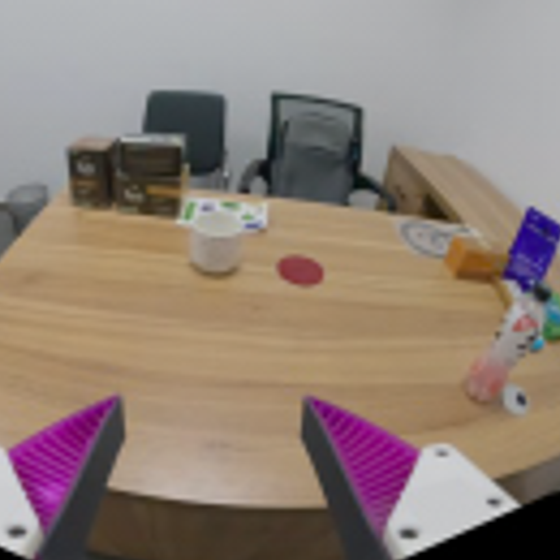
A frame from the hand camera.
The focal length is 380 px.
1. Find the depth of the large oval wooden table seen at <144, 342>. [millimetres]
511 millimetres.
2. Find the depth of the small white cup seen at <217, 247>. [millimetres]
613 millimetres.
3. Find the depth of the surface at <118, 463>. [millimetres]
361 millimetres.
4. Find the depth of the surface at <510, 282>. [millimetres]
768 millimetres.
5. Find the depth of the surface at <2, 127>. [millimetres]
1634 millimetres.
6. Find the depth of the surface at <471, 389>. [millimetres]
513 millimetres.
